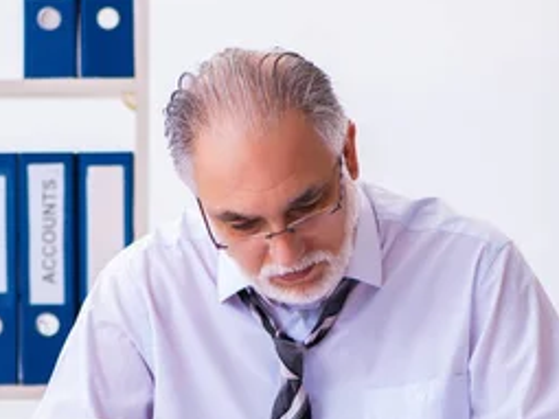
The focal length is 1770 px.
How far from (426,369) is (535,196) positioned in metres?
2.58

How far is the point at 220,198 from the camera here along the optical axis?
2.12 meters

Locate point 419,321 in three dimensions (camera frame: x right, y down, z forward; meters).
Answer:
(0.19, 0.15, 2.36)

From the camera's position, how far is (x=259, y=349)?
7.70 feet

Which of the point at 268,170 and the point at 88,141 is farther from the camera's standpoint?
the point at 88,141

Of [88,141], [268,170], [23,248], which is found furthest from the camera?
[88,141]

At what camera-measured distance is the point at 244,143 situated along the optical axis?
2099 millimetres

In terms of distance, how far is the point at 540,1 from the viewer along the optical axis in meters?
4.87

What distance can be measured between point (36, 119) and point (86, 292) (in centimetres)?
179

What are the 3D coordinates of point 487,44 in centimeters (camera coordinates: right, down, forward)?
(56, -44, 485)

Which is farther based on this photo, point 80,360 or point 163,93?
point 163,93

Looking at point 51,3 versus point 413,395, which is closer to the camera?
point 413,395

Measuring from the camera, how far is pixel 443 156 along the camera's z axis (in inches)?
190

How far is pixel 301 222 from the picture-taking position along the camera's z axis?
2.13 meters

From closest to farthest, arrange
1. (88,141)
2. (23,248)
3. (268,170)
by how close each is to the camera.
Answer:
(268,170) < (23,248) < (88,141)

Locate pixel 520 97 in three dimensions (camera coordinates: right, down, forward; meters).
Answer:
(0.65, -0.30, 4.86)

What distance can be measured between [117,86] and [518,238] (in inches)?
86.5

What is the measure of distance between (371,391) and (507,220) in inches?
101

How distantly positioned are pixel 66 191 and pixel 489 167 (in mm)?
2210

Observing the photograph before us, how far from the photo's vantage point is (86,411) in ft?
7.52

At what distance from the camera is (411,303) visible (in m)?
2.36

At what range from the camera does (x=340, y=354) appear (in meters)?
2.34

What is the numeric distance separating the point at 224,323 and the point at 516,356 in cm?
39
